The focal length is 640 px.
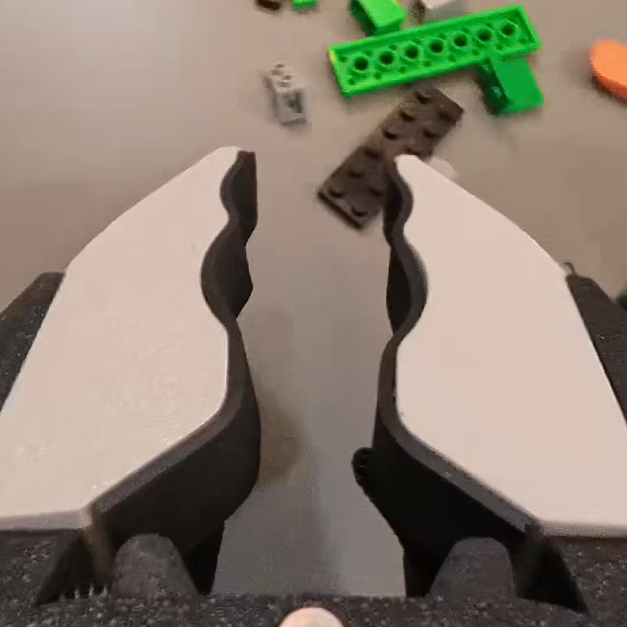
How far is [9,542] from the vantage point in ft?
0.214

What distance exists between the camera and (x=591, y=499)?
6.8 centimetres

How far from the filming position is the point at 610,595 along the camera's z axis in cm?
6.2

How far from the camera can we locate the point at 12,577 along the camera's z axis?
0.205 ft

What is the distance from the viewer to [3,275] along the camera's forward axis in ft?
0.526

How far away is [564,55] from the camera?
18.8cm

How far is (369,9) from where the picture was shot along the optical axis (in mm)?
175

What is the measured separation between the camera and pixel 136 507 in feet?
0.224
